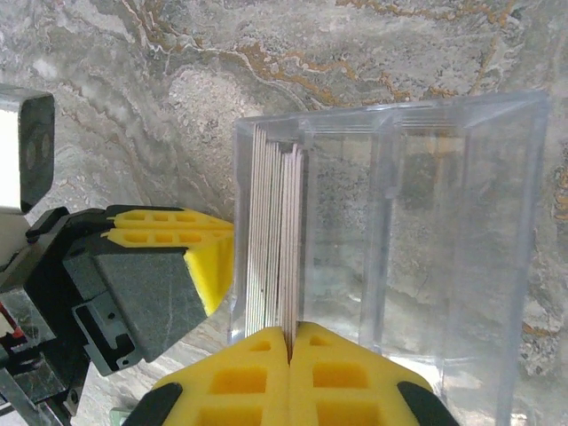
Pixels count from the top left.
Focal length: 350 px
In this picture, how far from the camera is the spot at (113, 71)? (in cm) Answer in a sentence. It's 23.5 centimetres away.
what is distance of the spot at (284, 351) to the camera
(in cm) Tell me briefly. Maybe 7.6 centimetres.
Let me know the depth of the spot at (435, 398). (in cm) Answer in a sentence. It's about 5.8 centimetres away.
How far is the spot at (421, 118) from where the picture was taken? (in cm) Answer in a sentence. The depth is 14.6 centimetres.
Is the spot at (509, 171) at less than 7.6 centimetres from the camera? no
